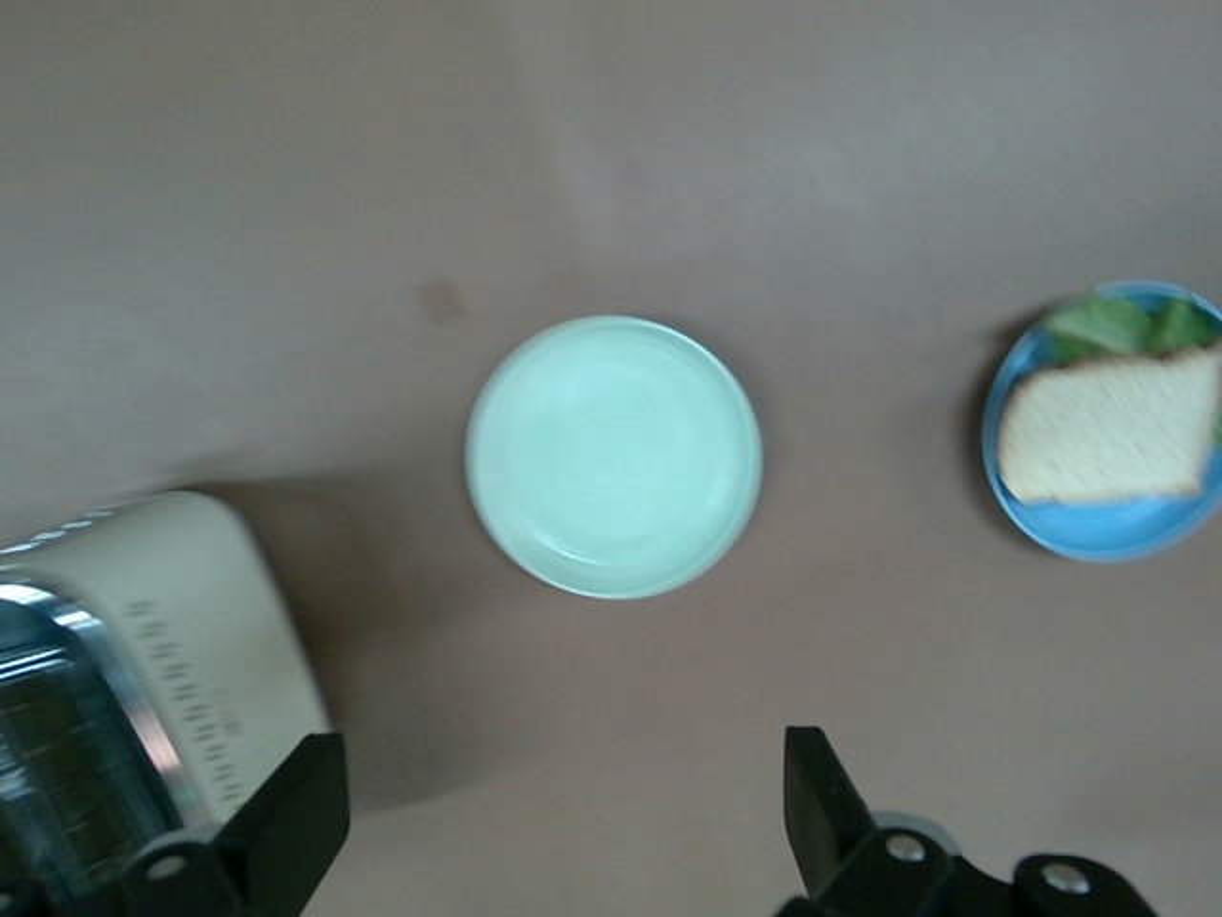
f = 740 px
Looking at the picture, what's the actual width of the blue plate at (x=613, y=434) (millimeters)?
207
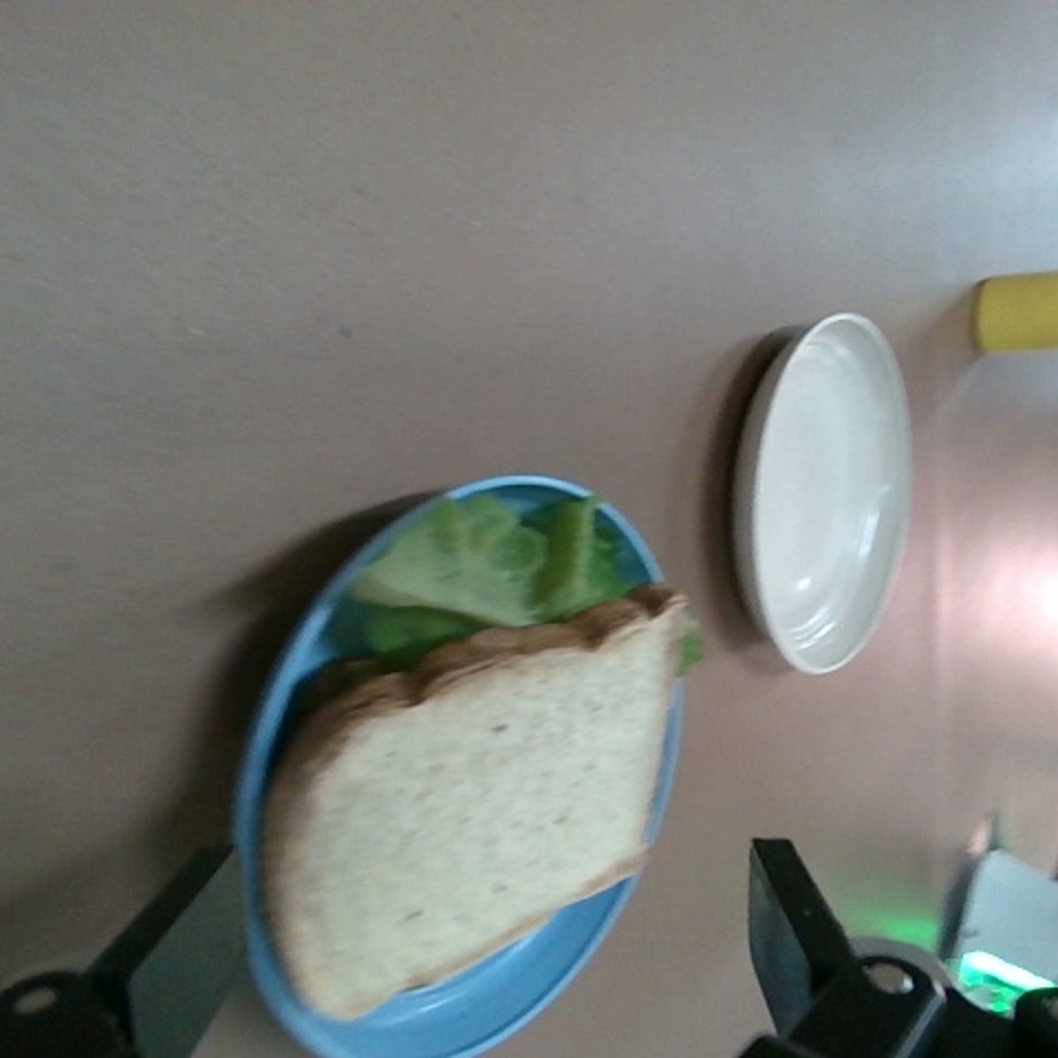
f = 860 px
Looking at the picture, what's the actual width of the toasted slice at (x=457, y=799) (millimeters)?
143
